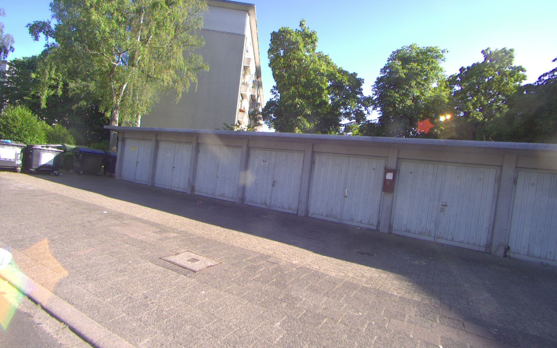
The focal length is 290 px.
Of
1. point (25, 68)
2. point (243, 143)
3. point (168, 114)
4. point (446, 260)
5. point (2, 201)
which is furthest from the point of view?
point (25, 68)

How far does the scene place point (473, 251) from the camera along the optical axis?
764 centimetres

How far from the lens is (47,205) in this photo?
23.6 feet

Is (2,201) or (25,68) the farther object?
(25,68)

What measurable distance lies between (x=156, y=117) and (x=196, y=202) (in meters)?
19.8

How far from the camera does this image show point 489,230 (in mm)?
7684

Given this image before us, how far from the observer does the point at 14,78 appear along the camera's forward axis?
47.5 m

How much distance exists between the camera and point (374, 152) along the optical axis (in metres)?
9.11

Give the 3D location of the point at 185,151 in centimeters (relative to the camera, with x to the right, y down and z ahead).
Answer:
(-443, -136, 1346)

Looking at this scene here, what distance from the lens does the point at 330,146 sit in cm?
983

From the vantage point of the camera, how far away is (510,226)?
7.49 meters

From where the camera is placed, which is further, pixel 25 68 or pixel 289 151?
pixel 25 68

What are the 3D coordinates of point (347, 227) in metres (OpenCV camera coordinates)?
(2.17, 1.40, 9.11)

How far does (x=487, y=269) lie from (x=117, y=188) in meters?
13.0

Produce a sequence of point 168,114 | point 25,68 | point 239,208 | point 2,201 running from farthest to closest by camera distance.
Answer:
point 25,68 → point 168,114 → point 239,208 → point 2,201

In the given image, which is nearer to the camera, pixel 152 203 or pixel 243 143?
pixel 152 203

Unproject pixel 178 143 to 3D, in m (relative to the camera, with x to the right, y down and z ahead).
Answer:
(-4.84, -1.78, 13.70)

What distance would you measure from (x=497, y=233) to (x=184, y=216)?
8.31 metres

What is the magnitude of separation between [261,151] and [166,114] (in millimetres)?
19646

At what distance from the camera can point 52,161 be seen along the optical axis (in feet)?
44.1

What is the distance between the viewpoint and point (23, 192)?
8548 millimetres

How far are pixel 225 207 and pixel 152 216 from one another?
11.2 feet

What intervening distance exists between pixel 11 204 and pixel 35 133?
29.1ft
